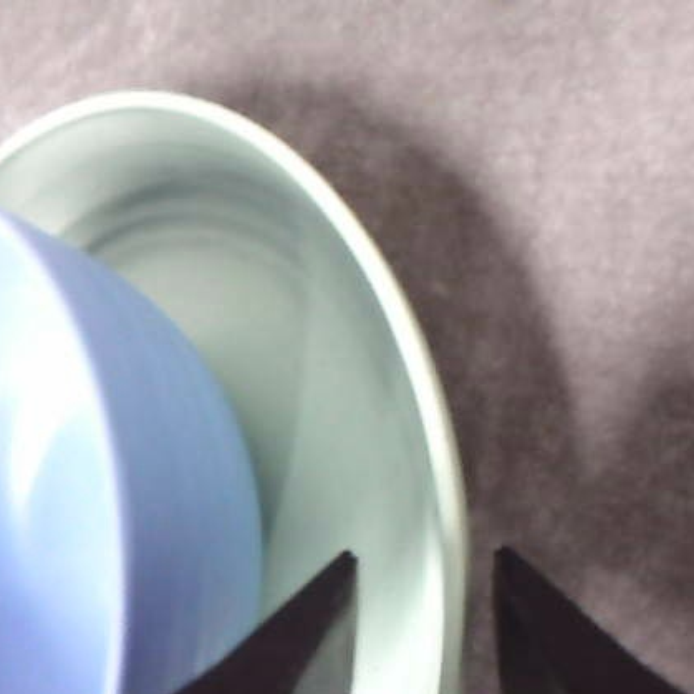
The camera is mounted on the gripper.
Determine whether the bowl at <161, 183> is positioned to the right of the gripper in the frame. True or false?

False

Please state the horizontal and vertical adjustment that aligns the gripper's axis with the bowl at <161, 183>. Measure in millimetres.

60 to the left and 56 up

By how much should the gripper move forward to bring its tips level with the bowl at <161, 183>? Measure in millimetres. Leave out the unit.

71

